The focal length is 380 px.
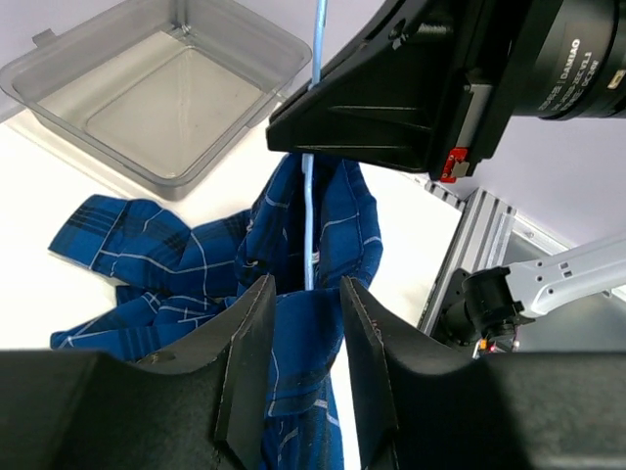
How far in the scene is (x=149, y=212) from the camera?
0.546 meters

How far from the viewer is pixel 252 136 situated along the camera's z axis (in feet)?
2.250

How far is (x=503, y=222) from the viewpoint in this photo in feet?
2.408

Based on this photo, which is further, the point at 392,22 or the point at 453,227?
the point at 453,227

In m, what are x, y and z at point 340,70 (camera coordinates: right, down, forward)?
(0.012, -0.073, 0.166)

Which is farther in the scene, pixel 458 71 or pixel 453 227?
pixel 453 227

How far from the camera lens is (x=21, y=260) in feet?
1.593

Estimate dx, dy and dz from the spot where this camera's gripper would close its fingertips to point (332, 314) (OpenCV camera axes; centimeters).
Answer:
(1.0, 1.4, 2.0)

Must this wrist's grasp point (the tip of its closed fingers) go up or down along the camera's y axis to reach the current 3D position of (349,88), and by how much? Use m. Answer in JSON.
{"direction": "up", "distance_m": 0.085}

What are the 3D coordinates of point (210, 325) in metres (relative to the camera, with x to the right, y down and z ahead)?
(-0.026, 0.022, 0.096)

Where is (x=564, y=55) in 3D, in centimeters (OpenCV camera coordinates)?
(9.6, -7.0, 14.4)

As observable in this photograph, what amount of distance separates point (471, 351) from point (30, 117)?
769mm

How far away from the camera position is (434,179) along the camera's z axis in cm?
18.0

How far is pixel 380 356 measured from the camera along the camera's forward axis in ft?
0.271

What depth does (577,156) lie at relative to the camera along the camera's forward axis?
630 mm

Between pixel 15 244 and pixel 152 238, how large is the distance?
0.581 feet

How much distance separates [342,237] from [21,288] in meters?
0.462

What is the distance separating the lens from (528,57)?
5.28 inches

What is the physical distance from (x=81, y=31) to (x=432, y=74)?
650 millimetres

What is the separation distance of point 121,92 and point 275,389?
0.671 m

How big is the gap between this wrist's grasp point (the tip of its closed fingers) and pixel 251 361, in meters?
0.051

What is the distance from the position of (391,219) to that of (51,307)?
1.709 ft

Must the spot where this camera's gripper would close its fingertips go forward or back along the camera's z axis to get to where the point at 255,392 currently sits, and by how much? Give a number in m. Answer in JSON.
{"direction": "back", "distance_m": 0.038}

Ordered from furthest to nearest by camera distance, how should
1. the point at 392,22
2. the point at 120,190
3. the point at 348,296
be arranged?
the point at 120,190 → the point at 392,22 → the point at 348,296

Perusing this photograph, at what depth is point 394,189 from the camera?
712 mm

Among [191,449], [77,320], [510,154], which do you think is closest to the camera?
[191,449]
